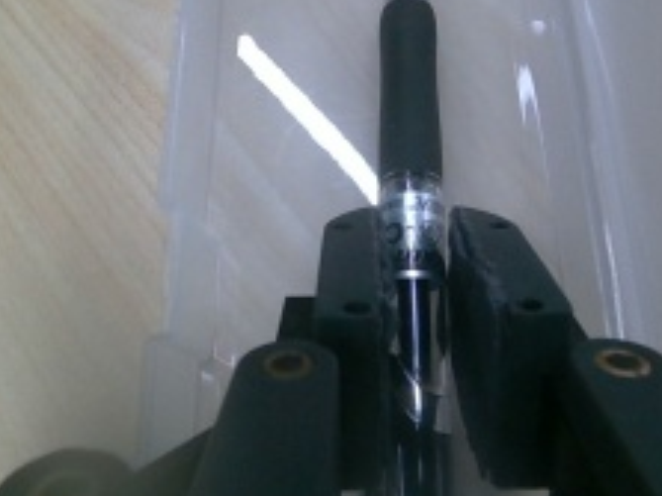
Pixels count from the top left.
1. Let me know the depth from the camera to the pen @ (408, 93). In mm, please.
101 mm
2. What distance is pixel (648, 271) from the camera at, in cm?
11.5 cm
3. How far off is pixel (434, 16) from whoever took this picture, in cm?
13.1 cm
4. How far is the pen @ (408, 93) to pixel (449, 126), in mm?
29 mm
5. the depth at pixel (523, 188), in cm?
12.2 cm
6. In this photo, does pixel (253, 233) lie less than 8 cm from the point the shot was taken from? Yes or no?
No
